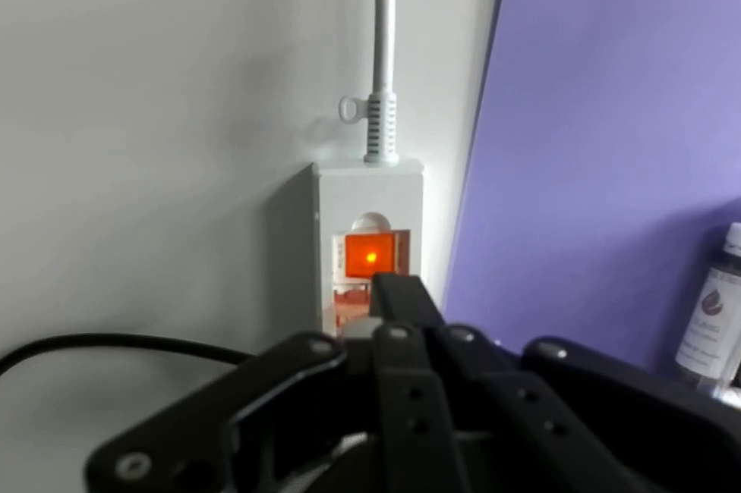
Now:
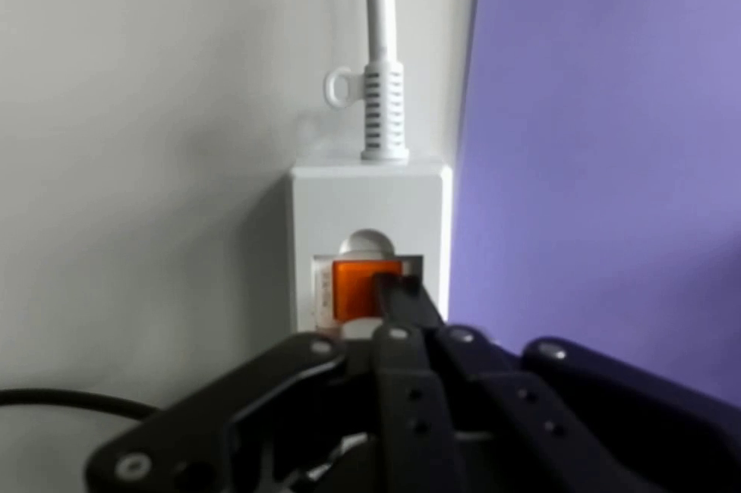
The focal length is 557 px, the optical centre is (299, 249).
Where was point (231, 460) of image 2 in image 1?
on the gripper
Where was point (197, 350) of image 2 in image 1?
[228, 298]
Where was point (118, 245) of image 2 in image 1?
[167, 218]
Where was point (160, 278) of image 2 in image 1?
[201, 244]
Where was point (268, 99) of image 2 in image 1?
[293, 110]
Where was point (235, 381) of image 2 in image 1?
on the gripper
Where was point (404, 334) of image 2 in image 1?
on the gripper
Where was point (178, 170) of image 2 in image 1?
[220, 160]
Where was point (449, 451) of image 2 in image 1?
on the gripper
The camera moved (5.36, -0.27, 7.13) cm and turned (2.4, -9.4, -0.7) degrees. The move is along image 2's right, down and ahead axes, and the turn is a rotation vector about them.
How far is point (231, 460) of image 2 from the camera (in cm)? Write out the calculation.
Match in image 1: it moves with the camera, so can't triangulate
Estimated depth ≈ 9.1 cm
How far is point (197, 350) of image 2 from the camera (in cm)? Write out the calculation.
Match in image 1: (228, 298)
Lens distortion: small
Corrected for the turn = (228, 298) rotated by (-2.4, 9.4, 0.7) degrees = (319, 321)
Parallax in x = 319 − 197 = 122 px
Pixels from centre = 319 − 299 = 20 px
Depth = (focal length × move right − pixels from centre × move ahead) ÷ parallax = (557 × 5.36 − 20 × 7.13) ÷ 122 = (2985.52 − 142.6) ÷ 122 = 2842.92 ÷ 122 = 23.3 cm
